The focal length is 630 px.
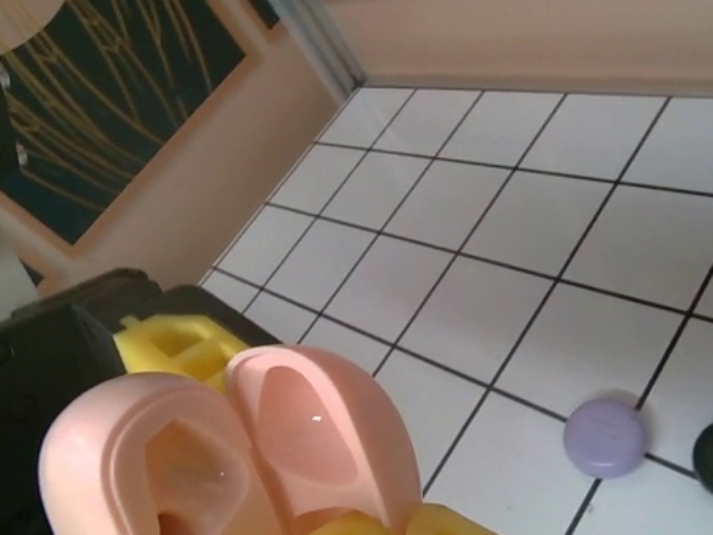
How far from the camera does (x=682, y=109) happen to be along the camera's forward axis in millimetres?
509

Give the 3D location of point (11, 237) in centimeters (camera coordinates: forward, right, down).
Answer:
(66.0, -35.5, -3.0)

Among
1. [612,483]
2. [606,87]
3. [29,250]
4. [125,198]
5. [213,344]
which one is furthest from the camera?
[125,198]

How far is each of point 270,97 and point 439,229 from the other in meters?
0.355

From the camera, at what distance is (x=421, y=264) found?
557mm

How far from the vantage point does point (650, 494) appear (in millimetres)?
340

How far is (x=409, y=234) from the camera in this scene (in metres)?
0.591

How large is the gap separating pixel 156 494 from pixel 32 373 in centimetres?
8.3

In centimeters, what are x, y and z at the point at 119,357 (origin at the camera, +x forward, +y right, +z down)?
(13.8, -5.2, 2.0)

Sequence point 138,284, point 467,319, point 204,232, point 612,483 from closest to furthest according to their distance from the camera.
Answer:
1. point 138,284
2. point 612,483
3. point 467,319
4. point 204,232

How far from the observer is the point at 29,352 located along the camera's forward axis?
14.3cm

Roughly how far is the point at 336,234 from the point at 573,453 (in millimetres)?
356

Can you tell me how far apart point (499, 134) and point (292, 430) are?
570 millimetres

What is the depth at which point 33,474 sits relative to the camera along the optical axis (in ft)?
0.473

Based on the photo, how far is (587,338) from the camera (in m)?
0.425

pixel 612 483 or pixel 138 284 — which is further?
pixel 612 483

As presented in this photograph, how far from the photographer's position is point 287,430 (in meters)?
0.084

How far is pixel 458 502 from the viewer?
39.8cm

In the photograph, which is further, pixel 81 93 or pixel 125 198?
pixel 125 198

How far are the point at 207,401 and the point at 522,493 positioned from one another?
347 millimetres

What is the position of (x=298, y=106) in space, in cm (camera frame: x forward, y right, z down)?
(84.5, -7.5, -21.1)

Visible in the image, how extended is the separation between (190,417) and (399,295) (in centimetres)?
47.2
